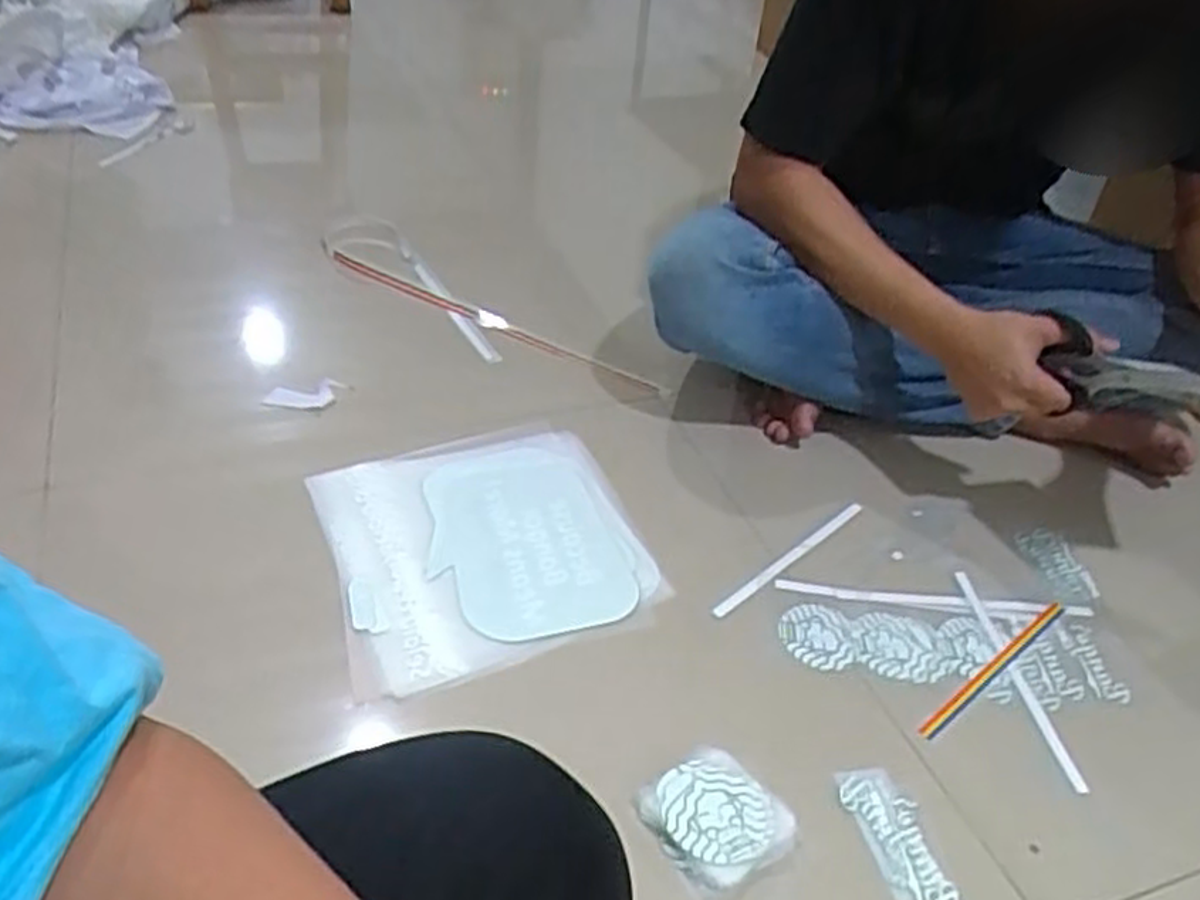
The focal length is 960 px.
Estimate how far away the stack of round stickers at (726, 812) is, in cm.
65.1
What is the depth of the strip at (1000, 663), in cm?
78.8
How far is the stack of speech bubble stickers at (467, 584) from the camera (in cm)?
84.7
